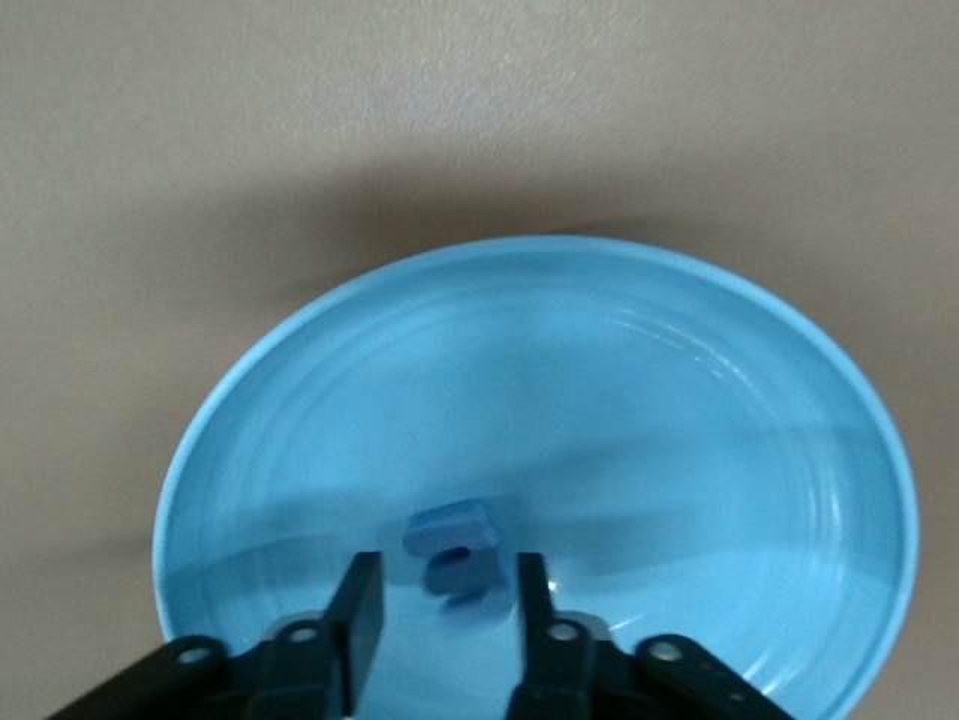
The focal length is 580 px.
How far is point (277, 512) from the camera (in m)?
0.150
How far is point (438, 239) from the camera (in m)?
0.142
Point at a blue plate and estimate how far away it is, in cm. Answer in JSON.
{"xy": [675, 390], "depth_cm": 14.5}
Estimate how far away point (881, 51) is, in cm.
13.1
